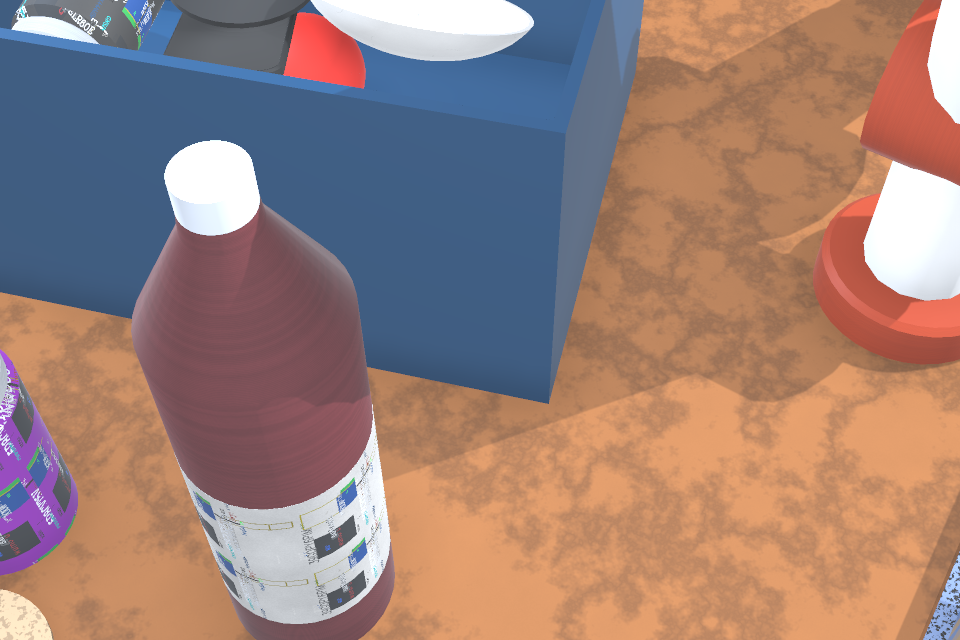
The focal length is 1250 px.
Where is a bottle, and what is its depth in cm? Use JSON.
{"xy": [267, 404], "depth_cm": 46.4}
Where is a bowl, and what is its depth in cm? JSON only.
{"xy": [430, 17], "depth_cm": 85.2}
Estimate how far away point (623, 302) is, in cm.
78.6
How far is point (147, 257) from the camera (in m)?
0.724
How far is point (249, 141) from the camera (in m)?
0.623
